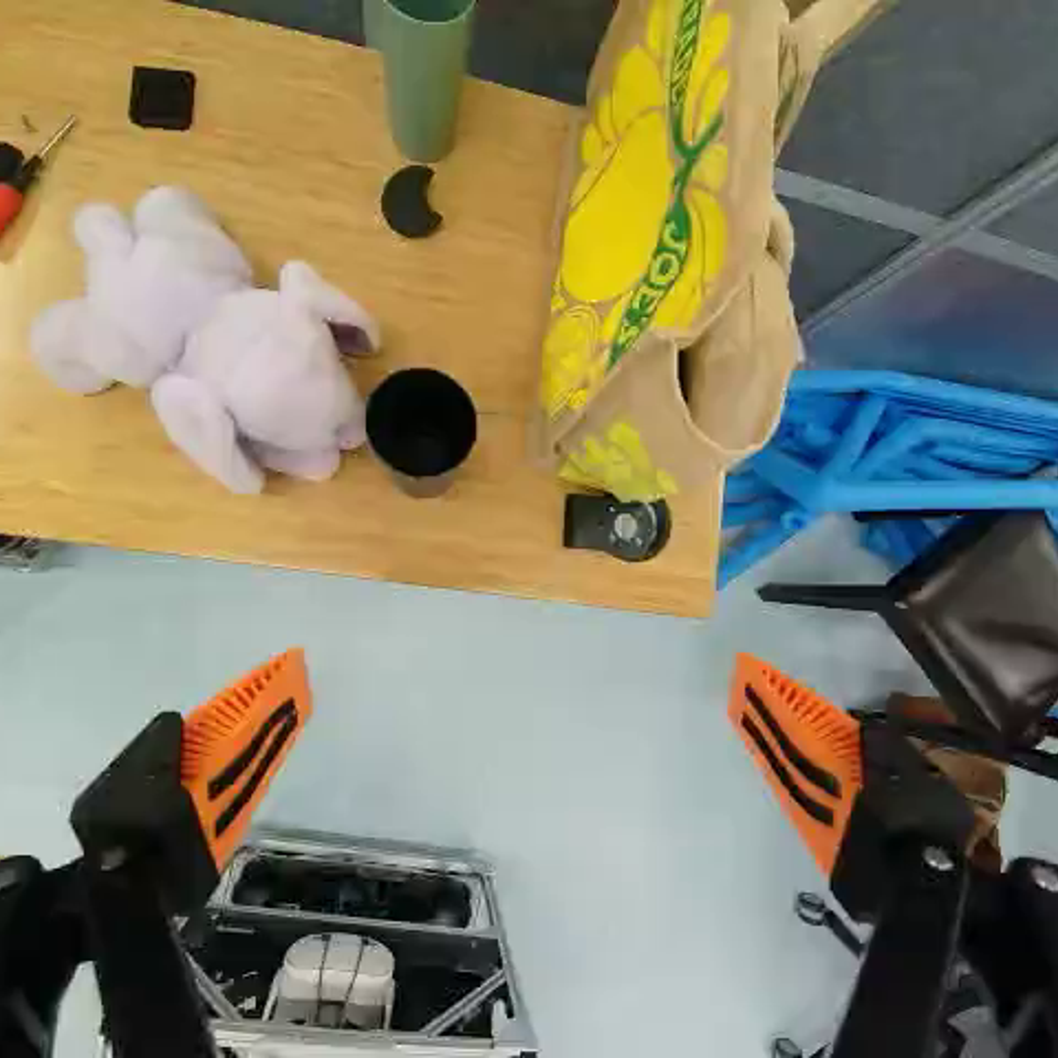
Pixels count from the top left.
What's the actual width across the black square at [162, 93]? Report lengths in cm.
=> Roughly 6.3 cm.
Which is the more faraway one, the black square at [162, 93] or the yellow-printed paper bag?
=> The black square.
